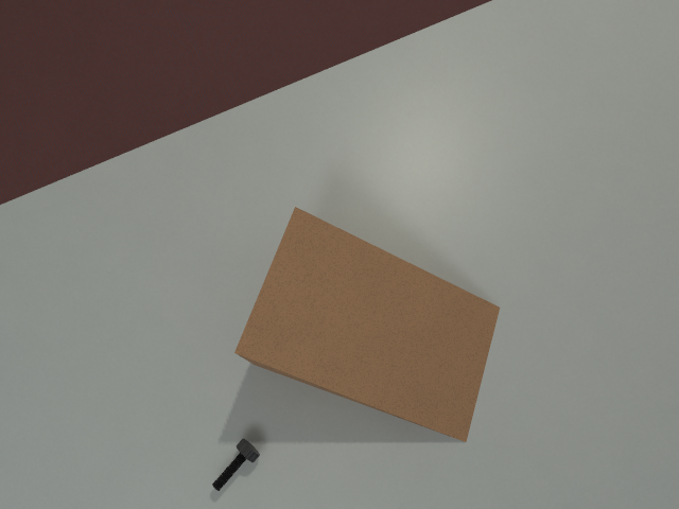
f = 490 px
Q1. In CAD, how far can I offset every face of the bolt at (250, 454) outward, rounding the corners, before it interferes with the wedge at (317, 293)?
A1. 57mm

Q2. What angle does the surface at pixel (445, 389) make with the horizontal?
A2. 23°

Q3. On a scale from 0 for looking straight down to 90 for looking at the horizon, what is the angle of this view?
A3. 19°

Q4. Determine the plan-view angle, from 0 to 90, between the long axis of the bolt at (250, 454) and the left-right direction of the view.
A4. 49°

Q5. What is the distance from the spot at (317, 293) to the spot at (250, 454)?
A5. 137mm

